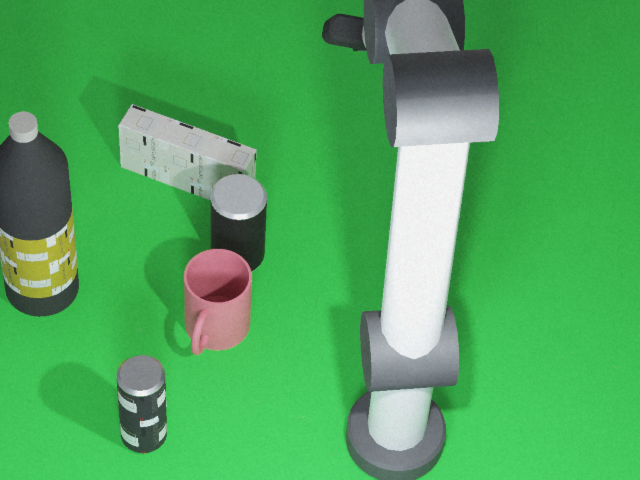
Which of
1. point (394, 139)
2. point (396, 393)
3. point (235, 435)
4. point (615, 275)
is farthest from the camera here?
point (615, 275)

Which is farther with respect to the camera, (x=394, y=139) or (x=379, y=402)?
(x=379, y=402)

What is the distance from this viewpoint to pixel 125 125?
2.418 metres

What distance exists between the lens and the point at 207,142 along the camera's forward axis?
94.83 inches

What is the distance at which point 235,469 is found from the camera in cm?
224.7

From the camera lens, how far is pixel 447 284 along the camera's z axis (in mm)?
2010

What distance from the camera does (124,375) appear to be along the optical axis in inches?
84.85

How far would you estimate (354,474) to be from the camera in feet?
7.382

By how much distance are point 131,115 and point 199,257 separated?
0.233 m

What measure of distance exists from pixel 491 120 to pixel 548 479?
0.611 meters

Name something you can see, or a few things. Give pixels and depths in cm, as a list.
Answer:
- can [142,403]: 215.9 cm
- bottle [36,221]: 219.9 cm

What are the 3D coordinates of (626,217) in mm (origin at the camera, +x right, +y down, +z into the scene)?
(382, -28, 2479)

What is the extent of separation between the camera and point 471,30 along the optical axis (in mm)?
2648

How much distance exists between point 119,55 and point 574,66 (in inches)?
23.51

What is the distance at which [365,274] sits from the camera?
2410mm

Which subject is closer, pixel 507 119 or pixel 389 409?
pixel 389 409

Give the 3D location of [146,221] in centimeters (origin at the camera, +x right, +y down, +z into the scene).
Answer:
(-21.3, -2.3, 244.1)

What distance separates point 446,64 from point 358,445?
594mm
